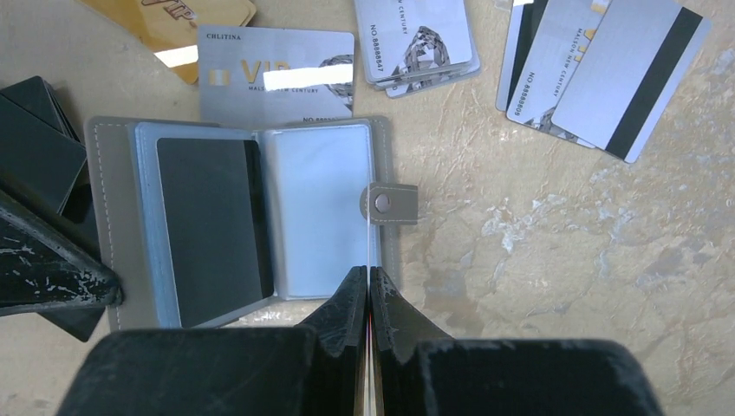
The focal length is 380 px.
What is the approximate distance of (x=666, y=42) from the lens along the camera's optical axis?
203 mm

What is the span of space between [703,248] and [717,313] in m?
0.039

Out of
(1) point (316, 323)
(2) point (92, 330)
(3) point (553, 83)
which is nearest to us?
(1) point (316, 323)

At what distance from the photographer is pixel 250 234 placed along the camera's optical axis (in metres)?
0.205

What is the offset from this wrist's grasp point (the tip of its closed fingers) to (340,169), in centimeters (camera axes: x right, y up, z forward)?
(-1.7, 5.0, 6.0)

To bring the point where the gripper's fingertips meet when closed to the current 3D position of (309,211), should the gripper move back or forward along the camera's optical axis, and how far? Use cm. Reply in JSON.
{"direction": "forward", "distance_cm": 6.3}

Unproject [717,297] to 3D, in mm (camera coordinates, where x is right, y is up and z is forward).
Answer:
(197, -49, 214)

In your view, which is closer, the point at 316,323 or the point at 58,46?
the point at 316,323

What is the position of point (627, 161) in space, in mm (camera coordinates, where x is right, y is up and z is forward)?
(142, 29, 210)

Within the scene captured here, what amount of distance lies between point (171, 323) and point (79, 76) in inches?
6.65

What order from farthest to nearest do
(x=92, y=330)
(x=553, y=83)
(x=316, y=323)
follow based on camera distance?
(x=92, y=330) > (x=553, y=83) > (x=316, y=323)

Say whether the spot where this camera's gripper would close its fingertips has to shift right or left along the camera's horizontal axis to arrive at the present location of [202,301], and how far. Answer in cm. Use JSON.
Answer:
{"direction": "left", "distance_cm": 8.0}

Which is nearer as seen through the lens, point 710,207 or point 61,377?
point 710,207

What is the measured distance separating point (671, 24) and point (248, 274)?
0.267 m

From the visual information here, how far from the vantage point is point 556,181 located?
8.42 inches

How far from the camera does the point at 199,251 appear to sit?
177 mm

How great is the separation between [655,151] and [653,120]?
0.057 ft

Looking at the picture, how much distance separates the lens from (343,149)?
0.680 feet

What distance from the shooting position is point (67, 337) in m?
0.240

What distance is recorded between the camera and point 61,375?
242 millimetres

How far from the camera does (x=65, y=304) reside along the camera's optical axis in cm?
14.0

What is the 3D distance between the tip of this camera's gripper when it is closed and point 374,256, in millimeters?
69

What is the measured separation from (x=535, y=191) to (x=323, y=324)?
6.70 inches

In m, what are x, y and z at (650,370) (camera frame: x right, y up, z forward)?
(0.163, -0.093, 0.220)

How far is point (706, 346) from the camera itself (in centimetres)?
21.7

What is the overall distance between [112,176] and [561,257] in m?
0.226
